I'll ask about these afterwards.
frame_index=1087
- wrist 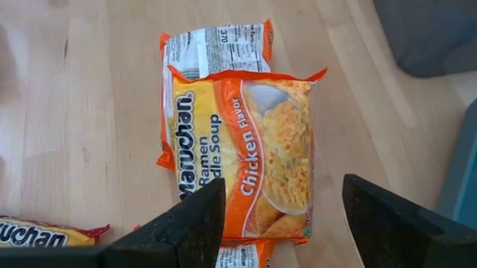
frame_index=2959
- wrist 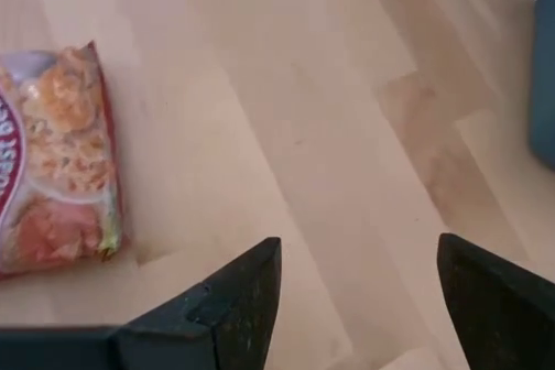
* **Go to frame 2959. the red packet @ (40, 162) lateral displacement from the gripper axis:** Left: 6 inches
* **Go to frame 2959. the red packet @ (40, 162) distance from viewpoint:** 7 inches
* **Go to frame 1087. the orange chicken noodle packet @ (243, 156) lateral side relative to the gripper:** Left
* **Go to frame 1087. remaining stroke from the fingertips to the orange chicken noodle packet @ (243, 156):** 3 inches
